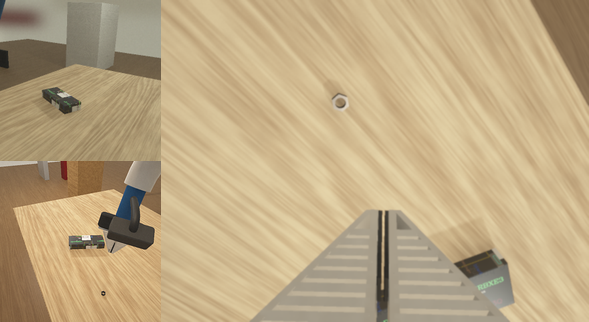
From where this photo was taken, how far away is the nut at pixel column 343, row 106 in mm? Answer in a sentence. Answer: It's about 276 millimetres away.
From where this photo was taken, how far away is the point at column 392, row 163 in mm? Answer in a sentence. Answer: It's about 308 millimetres away.
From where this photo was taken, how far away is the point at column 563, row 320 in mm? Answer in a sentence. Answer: It's about 436 millimetres away.
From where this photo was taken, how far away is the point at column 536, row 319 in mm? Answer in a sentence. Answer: It's about 426 millimetres away.
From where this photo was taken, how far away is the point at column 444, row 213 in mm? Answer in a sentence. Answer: It's about 339 millimetres away.
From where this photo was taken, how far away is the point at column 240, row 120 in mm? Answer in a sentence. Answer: It's about 271 millimetres away.
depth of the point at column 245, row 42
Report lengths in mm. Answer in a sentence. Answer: It's 250 millimetres away.
